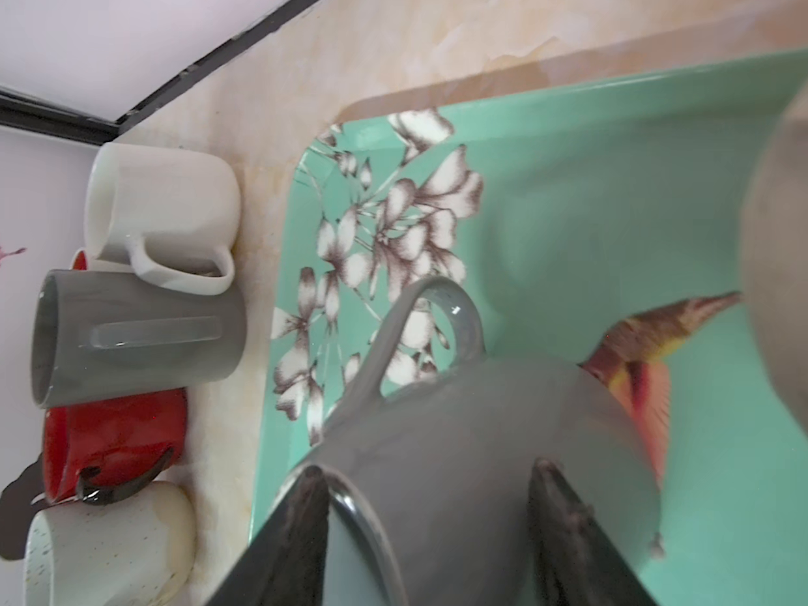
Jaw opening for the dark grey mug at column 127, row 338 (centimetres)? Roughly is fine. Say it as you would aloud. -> Seven centimetres.
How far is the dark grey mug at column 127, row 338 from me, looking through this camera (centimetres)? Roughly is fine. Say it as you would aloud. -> Twenty-five centimetres.
